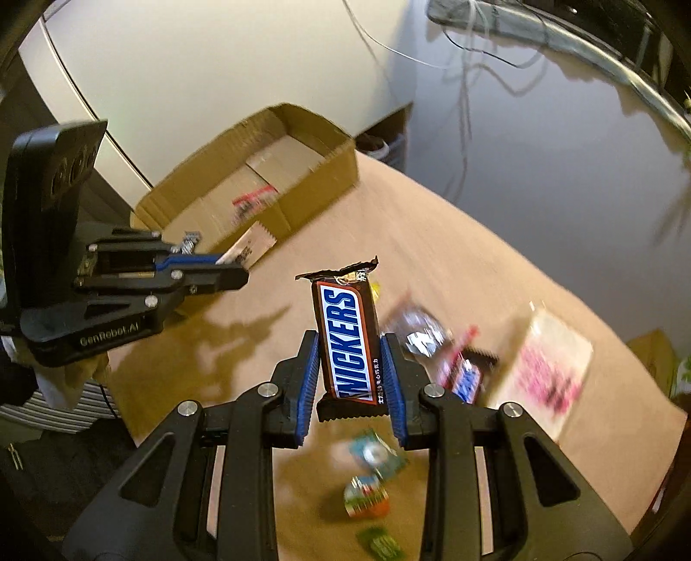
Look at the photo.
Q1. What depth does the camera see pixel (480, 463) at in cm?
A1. Around 15 cm

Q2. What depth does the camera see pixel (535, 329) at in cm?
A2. Around 16 cm

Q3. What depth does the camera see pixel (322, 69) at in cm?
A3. Around 37 cm

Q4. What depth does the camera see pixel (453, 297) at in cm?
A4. Around 22 cm

